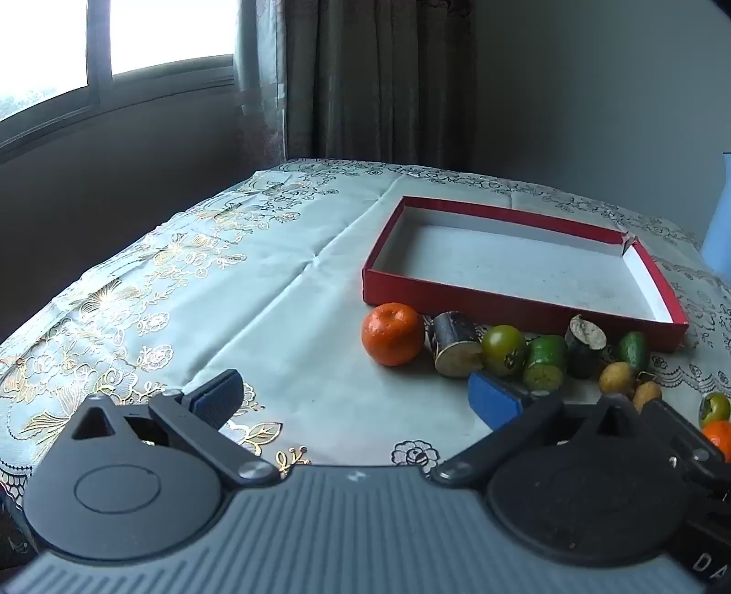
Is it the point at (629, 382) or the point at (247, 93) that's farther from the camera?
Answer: The point at (247, 93)
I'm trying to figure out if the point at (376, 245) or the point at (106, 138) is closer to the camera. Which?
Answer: The point at (376, 245)
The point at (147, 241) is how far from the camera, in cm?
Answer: 42 cm
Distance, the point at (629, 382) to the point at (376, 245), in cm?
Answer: 25 cm
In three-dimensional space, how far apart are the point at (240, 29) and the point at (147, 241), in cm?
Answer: 63 cm
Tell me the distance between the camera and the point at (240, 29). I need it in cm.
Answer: 64 cm
